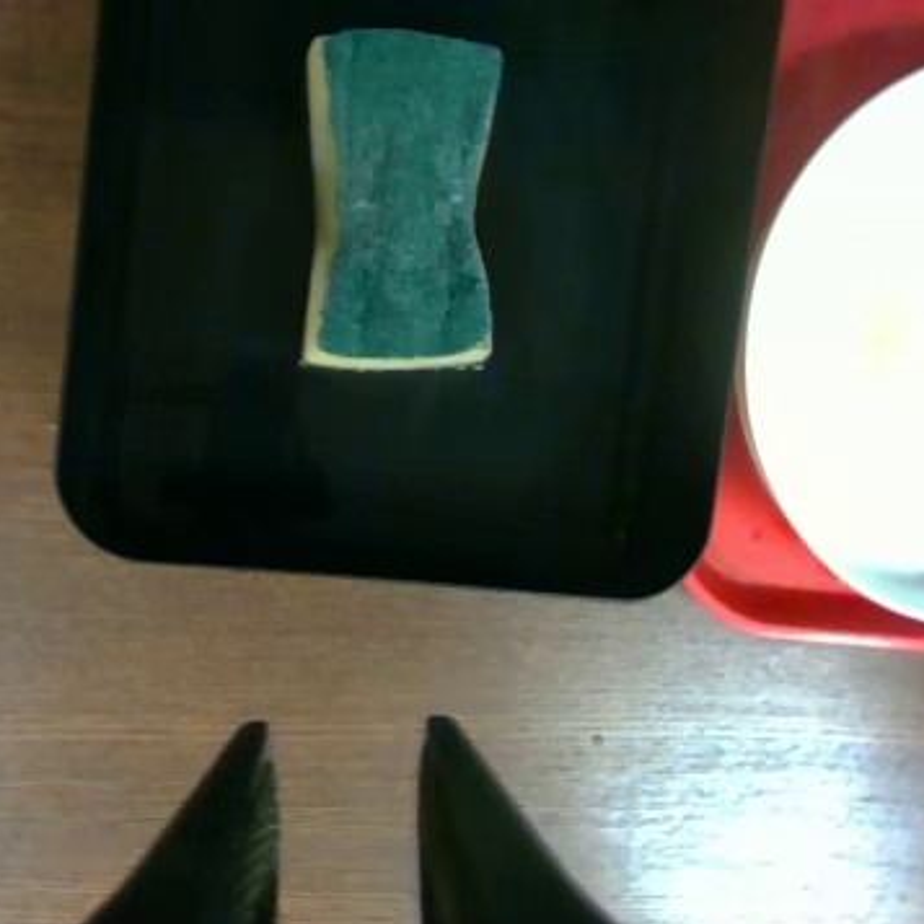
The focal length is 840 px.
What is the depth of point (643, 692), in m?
0.29
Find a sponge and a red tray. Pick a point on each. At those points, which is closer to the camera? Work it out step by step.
Sponge: pixel (399, 86), depth ≈ 23.2 cm
Red tray: pixel (855, 42), depth ≈ 27.9 cm
Depths: 23.2 < 27.9
Closer to the camera: sponge
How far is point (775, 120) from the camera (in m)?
0.28
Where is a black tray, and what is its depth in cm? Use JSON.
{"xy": [516, 477], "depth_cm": 27.8}
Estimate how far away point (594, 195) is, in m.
0.27
